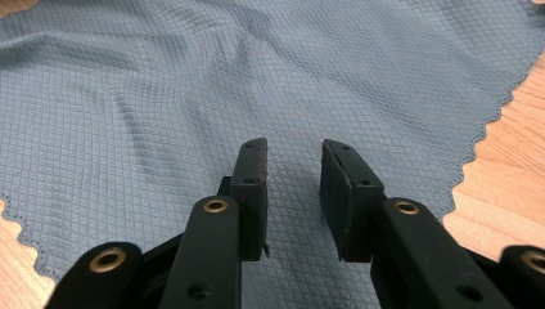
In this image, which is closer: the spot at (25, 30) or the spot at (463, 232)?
the spot at (463, 232)
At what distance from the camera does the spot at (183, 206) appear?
~0.108 m
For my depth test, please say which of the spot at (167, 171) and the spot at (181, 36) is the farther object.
the spot at (181, 36)
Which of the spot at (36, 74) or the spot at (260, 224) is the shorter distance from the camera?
the spot at (260, 224)
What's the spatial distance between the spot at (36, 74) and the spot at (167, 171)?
~0.090 m
